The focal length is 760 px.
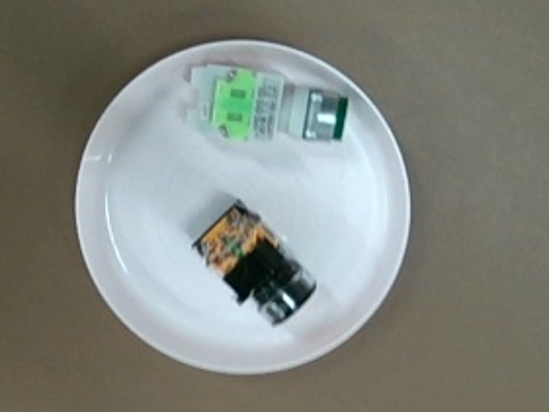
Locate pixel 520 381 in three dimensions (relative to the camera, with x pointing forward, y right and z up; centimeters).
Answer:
(44.4, 14.2, -10.2)

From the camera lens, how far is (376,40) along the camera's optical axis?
41.8 cm

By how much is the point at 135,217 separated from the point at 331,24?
0.491 feet

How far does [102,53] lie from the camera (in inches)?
16.78

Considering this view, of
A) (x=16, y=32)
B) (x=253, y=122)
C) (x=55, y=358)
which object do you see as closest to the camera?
(x=253, y=122)

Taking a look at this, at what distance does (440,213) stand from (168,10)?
7.26 inches

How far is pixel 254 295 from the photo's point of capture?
415 millimetres

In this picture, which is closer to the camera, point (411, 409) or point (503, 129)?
point (503, 129)

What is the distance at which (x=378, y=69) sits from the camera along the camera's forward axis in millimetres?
420

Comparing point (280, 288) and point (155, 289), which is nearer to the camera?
point (280, 288)

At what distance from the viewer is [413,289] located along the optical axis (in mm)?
439

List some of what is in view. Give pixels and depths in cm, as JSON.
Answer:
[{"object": "plate", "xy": [149, 243], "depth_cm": 44.0}, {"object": "switch", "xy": [253, 258], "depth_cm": 41.2}]

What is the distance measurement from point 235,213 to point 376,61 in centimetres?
10.9

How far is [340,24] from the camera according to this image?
0.417 meters

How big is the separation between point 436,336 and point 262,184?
134 millimetres

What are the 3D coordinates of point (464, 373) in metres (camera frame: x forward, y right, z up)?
(0.445, 0.110, -0.099)

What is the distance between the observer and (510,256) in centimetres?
43.2

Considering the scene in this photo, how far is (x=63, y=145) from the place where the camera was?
43.5cm
